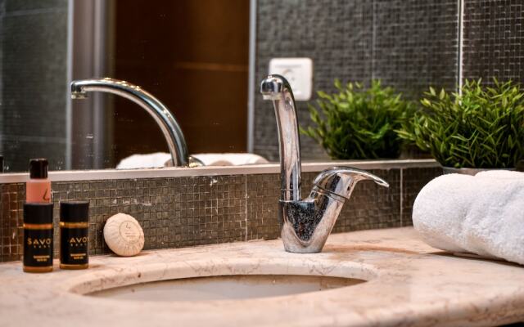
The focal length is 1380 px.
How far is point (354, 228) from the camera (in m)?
1.89
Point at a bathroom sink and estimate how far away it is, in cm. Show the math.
Position in the image: (225, 287)
Edge pixels: (85, 294), (363, 282)
Size in the image = √((363 - 85)² + (294 - 282)²) = 278 px
True size ≈ 32.0 cm
Depth = focal length · true size / size in the image = 1380 · 32.0 / 278 = 158.8 cm
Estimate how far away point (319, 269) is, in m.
1.59
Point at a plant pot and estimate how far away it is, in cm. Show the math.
Position in the image: (468, 170)
Edge pixels: (443, 170), (514, 169)
Size in the image = √((514 - 443)² + (170 - 169)²) = 71 px
True size ≈ 9.7 cm
Depth = focal length · true size / size in the image = 1380 · 9.7 / 71 = 188.5 cm
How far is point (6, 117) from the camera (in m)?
1.57
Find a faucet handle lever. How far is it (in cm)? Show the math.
Position in the image: (344, 180)
Edge pixels: (313, 181), (386, 181)
Size in the image = 386 - 313 = 73 px
True size ≈ 8.9 cm
Depth = focal length · true size / size in the image = 1380 · 8.9 / 73 = 168.2 cm
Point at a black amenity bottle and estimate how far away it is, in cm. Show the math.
Position in the image: (74, 235)
Edge pixels: (74, 201), (74, 268)
Size in the image = 268 - 201 = 67 px
True size ≈ 7.4 cm
Depth = focal length · true size / size in the image = 1380 · 7.4 / 67 = 152.4 cm
